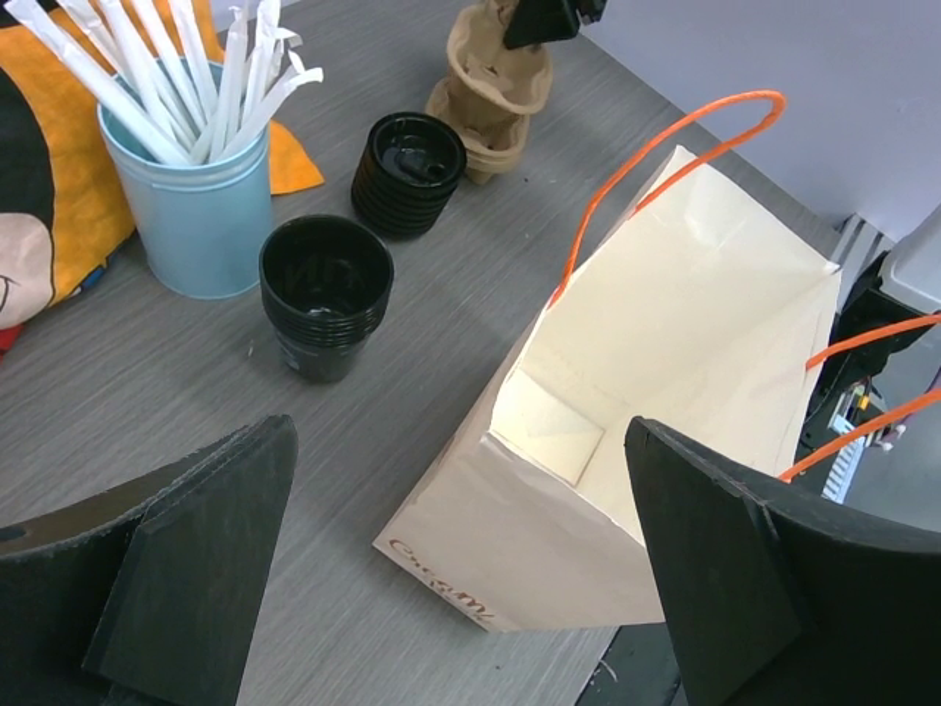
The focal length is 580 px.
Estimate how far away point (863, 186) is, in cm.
77.7
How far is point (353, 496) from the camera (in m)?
0.450
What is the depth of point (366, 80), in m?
0.666
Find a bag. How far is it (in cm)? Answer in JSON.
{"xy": [691, 324], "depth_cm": 38.2}
